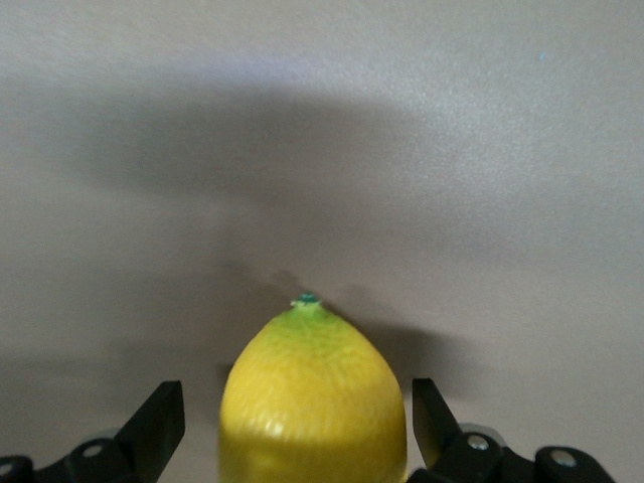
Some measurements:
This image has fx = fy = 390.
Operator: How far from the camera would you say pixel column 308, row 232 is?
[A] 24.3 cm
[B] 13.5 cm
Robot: B
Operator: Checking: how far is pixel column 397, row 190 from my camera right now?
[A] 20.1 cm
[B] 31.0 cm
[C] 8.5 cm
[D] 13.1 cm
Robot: D
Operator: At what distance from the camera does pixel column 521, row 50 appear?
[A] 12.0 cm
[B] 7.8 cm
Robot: A
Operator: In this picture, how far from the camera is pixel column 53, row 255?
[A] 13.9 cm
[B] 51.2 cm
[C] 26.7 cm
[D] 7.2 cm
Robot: A
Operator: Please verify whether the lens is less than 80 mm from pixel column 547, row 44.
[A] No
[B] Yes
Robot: A
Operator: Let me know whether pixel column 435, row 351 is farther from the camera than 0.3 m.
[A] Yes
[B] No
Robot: B
